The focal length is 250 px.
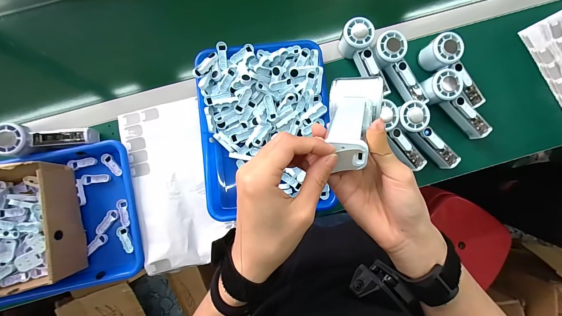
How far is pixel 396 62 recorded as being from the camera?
48.1 centimetres

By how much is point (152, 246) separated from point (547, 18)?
916 millimetres

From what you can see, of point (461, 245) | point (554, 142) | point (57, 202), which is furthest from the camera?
point (461, 245)

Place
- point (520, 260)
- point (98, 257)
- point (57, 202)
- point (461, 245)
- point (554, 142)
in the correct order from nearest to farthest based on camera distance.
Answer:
point (57, 202)
point (98, 257)
point (554, 142)
point (461, 245)
point (520, 260)

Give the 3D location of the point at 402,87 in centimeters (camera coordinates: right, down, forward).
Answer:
(23.7, -13.8, 49.7)

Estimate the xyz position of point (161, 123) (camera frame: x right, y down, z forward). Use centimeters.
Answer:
(-24.2, -7.0, 51.3)

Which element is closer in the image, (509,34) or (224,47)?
(224,47)

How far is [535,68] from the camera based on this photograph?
538mm

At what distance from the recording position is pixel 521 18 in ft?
1.77

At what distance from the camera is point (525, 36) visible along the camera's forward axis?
1.795 ft

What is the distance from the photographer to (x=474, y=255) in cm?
80.7

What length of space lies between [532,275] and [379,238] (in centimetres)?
111.7

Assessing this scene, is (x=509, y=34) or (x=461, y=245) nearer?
(x=509, y=34)

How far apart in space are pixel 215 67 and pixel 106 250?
40.8 cm

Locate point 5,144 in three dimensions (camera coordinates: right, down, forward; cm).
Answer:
(-50.6, -2.5, 46.7)

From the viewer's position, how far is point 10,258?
46.8cm

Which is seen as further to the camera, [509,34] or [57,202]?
[509,34]

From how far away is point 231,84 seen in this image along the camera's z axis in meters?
0.48

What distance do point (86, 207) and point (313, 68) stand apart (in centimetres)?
51.2

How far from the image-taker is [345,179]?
0.809 feet

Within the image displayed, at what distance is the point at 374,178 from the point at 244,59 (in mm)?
362

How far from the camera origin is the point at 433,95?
0.48m

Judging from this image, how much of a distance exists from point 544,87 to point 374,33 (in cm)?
39.2
